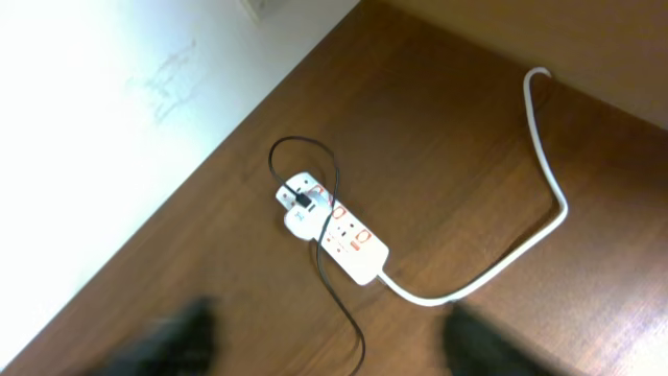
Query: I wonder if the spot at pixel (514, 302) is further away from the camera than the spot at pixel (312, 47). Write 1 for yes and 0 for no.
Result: 0
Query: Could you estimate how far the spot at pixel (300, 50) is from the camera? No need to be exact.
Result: approx. 67 centimetres
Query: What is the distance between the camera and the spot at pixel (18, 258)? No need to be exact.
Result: approx. 52 centimetres
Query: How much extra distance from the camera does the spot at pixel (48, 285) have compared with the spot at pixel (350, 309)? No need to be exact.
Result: approx. 11 centimetres
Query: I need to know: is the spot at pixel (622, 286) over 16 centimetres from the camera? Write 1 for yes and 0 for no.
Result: 1
